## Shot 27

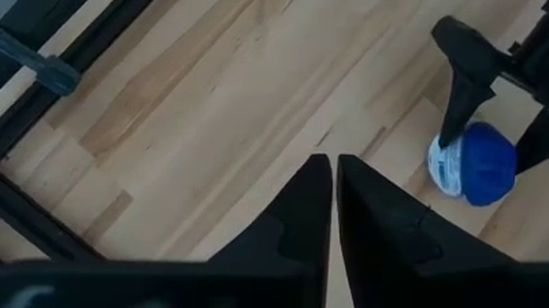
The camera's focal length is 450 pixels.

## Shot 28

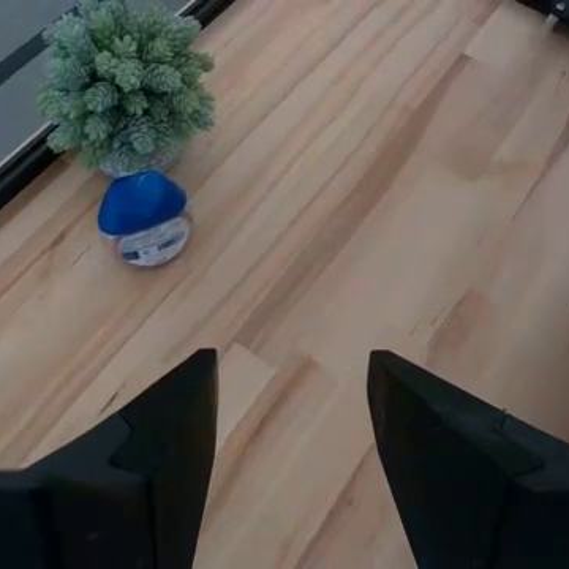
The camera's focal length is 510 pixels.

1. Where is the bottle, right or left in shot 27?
Right.
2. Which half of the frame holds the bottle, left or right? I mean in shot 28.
Left.
